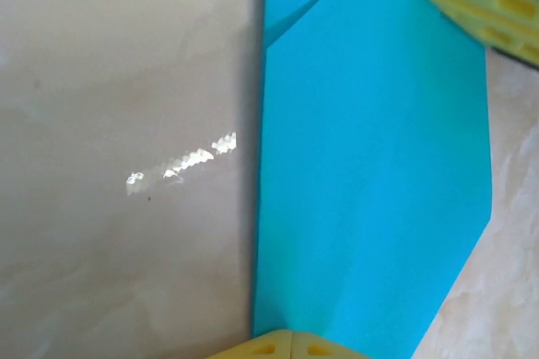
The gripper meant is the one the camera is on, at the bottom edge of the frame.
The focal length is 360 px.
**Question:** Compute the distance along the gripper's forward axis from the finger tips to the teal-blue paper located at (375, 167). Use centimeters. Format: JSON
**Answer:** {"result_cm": 3.1}

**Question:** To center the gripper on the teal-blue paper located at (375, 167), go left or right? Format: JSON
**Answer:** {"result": "right"}

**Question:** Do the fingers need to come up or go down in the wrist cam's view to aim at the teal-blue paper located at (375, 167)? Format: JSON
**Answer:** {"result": "up"}

